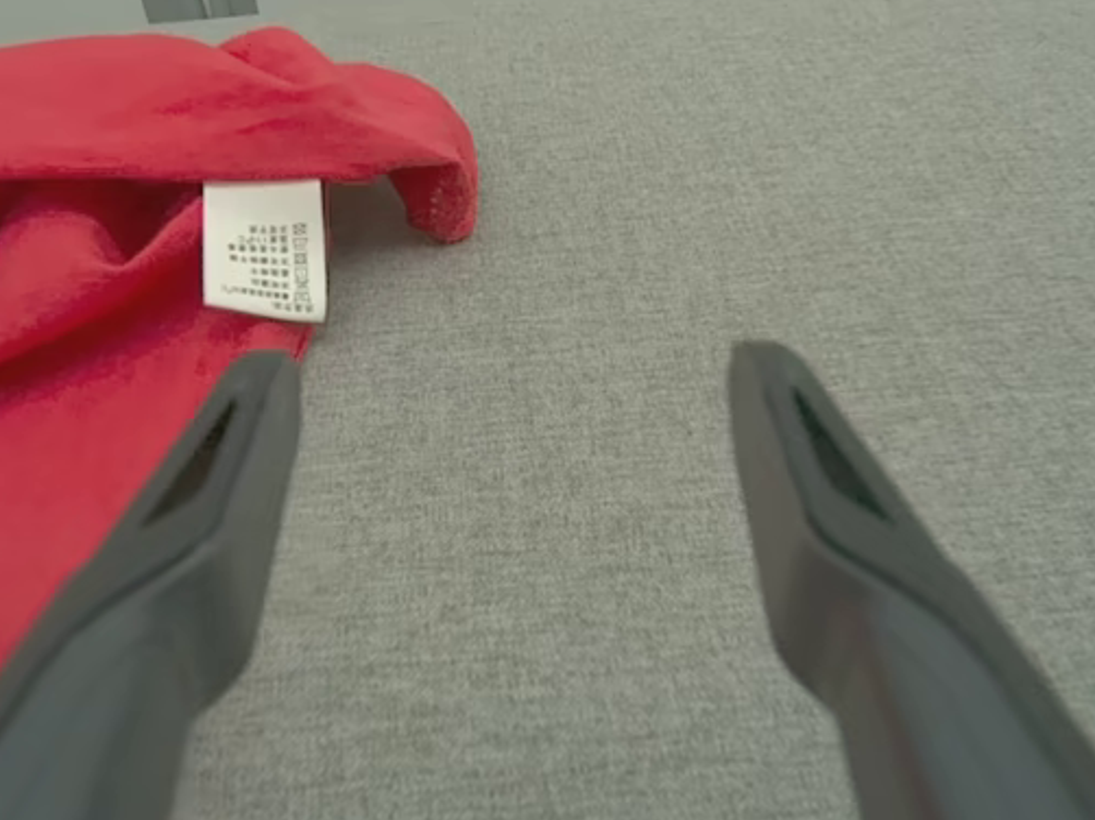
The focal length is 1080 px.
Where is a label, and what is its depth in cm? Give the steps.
Location: (265, 216)
Edges: (265, 184), (265, 315)
Size in pixels = 315 - 184 = 131 px
Physical size ≈ 3.0 cm
Distance from the camera = focal length * physical size / size in pixels = 1080 * 3.0 / 131 = 24.7 cm
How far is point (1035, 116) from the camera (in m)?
0.302
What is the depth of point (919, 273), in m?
0.247
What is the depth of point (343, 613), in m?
0.186
